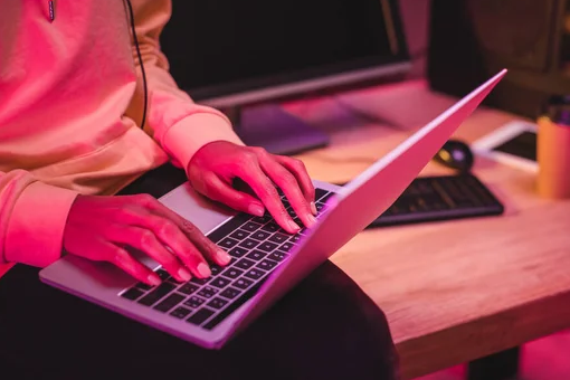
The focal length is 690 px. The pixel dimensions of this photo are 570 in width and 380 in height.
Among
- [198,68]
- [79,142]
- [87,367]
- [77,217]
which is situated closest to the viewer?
[87,367]

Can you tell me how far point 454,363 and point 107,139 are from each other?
47 centimetres

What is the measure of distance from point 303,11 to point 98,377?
2.65ft

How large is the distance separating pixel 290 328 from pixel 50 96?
414mm

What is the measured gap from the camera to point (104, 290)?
24.4 inches

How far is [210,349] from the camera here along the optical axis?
0.55 metres

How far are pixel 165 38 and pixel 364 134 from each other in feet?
1.28

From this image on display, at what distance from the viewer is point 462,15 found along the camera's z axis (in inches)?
53.9

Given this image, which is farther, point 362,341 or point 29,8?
point 29,8

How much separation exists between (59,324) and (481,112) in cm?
97

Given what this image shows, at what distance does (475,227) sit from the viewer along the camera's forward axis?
0.92m

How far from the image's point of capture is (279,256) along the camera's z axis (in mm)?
673

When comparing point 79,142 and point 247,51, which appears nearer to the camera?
point 79,142

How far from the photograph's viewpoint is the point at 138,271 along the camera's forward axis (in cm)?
62

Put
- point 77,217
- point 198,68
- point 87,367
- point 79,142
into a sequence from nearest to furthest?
1. point 87,367
2. point 77,217
3. point 79,142
4. point 198,68

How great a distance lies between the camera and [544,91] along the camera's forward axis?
125 cm

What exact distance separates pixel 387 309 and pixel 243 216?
0.19 meters

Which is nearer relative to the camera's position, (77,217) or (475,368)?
(77,217)

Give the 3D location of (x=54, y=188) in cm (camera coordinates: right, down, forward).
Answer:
(-23, 0, 68)

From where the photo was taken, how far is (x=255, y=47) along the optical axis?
45.8 inches

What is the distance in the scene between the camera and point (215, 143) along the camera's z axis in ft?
2.73

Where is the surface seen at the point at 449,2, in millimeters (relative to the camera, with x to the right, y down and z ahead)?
(329, -374, 1380)

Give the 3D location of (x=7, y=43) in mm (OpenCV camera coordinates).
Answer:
(-302, -160, 742)
